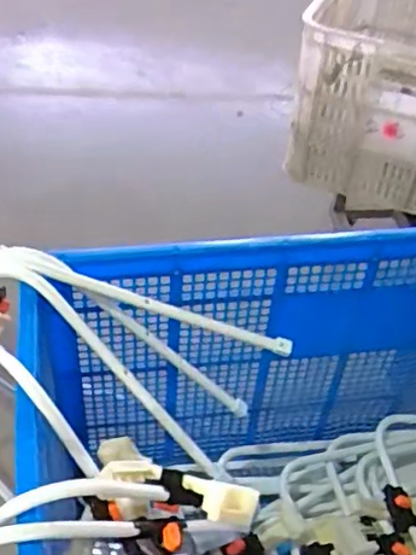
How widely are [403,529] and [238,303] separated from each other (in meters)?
0.50

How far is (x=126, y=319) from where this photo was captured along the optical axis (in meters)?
1.03

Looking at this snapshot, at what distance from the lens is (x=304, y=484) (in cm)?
129.3

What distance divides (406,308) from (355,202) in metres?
0.48

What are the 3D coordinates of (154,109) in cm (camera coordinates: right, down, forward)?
(-20.0, -61.7, 268.2)

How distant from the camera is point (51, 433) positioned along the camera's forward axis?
78.9 cm

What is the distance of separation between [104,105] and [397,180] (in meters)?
1.48

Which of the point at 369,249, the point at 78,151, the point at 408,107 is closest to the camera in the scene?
the point at 369,249

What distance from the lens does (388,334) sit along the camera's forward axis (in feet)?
3.94

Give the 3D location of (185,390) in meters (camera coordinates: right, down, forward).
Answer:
(-0.041, 0.201, 1.212)

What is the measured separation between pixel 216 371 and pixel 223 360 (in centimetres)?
3.5

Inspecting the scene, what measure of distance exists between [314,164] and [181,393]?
65.1 cm

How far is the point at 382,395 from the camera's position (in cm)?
134.5

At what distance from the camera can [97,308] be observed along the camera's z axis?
3.374 ft

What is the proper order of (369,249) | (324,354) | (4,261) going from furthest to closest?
(324,354)
(369,249)
(4,261)

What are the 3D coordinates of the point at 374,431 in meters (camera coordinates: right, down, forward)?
(0.328, 0.303, 1.335)

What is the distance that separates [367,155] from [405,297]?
1.518 ft

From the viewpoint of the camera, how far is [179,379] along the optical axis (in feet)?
3.87

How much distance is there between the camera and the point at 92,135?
2698mm

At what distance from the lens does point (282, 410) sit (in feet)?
4.32

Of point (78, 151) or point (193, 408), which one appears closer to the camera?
point (193, 408)

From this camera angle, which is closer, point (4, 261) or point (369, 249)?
point (4, 261)

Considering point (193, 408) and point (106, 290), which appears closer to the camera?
point (106, 290)
